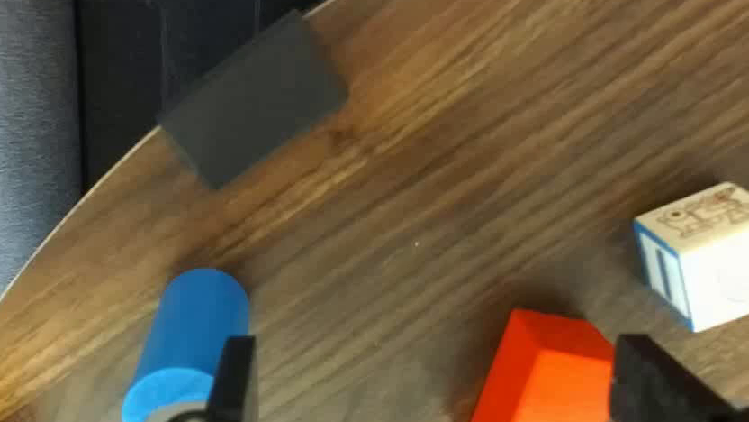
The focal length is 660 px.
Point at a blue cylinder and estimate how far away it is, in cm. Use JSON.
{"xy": [194, 333], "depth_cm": 18.1}
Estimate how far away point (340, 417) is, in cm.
23.8
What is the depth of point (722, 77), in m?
0.193
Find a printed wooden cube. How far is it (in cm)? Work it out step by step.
Location: (720, 255)
Edge pixels: (696, 193), (741, 317)
Apparent span = sqrt((741 - 696)^2 + (317 - 193)^2) = 132 px
Physical span: about 3.9 cm
Depth = focal length * physical span / apparent span = 660 * 3.9 / 132 = 19.5 cm
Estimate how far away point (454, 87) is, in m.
0.191
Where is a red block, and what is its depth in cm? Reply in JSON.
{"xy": [540, 408], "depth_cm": 20.4}
